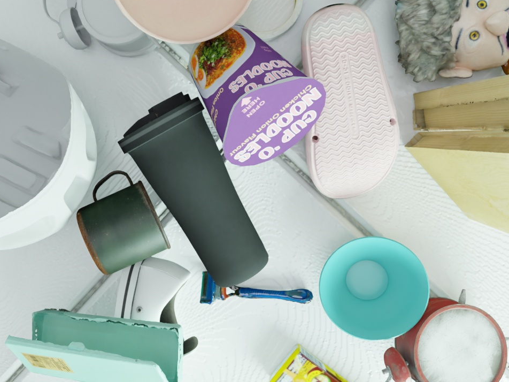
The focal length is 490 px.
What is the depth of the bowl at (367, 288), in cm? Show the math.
Edges: (319, 288), (429, 288)
True size across the line of sight: about 13.1 cm
Apparent size = 429 - 319 = 110 px
Distance = focal length * true size / apparent size = 490 * 13.1 / 110 = 58.4 cm
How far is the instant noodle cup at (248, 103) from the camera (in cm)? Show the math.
Edges: (227, 29), (288, 149)
True size across the line of sight: about 14.4 cm
Apparent size = sqrt((288 - 227)^2 + (149 - 29)^2) = 135 px
Distance = focal length * true size / apparent size = 490 * 14.4 / 135 = 52.3 cm
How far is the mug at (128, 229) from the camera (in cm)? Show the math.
Edges: (103, 177), (140, 261)
True size across the line of sight: about 10.4 cm
Apparent size = sqrt((140 - 103)^2 + (261 - 177)^2) = 92 px
Distance = focal length * true size / apparent size = 490 * 10.4 / 92 = 55.4 cm
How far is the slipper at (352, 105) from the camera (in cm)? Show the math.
Edges: (346, 4), (353, 197)
True size across the line of sight: about 22.2 cm
Apparent size = sqrt((353 - 346)^2 + (197 - 4)^2) = 193 px
Distance = focal length * true size / apparent size = 490 * 22.2 / 193 = 56.4 cm
